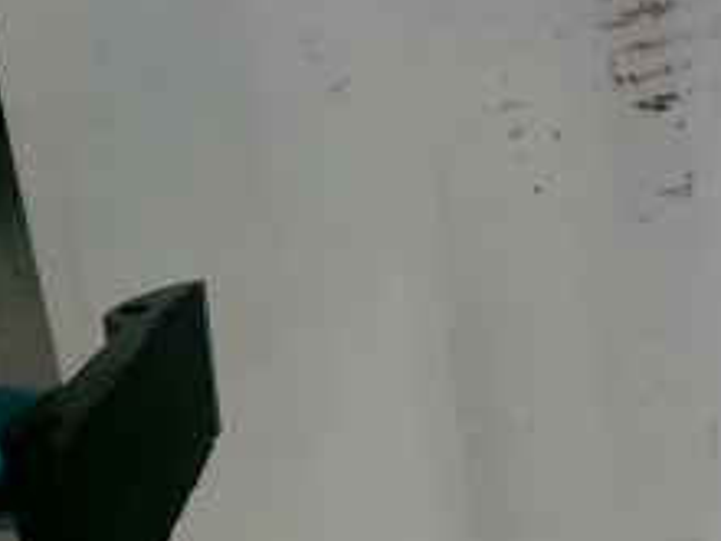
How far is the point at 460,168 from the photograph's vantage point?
264mm

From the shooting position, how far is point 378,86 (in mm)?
265

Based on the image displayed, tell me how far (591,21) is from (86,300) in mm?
215

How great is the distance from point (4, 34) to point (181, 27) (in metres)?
0.065

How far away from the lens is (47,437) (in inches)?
2.73

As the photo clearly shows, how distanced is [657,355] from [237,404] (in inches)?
6.28

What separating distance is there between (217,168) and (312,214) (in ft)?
0.128

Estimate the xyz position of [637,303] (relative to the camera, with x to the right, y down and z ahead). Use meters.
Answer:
(0.105, 0.012, 0.262)

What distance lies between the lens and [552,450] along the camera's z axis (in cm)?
26.6

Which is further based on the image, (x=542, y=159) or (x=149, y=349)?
(x=542, y=159)

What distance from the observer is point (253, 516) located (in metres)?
0.272

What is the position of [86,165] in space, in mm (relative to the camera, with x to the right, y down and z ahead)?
(-100, -39, 272)

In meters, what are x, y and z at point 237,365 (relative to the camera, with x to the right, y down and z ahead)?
(-0.045, 0.036, 0.271)

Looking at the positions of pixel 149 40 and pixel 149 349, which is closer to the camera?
pixel 149 349

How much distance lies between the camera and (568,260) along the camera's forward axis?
263 mm

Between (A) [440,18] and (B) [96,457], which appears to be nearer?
(B) [96,457]

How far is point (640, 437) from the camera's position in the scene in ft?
0.865

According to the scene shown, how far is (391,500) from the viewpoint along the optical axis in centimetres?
26.9

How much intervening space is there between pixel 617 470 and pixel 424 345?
0.088 meters

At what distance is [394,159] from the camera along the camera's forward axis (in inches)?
10.44

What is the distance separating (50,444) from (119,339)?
2.1 centimetres
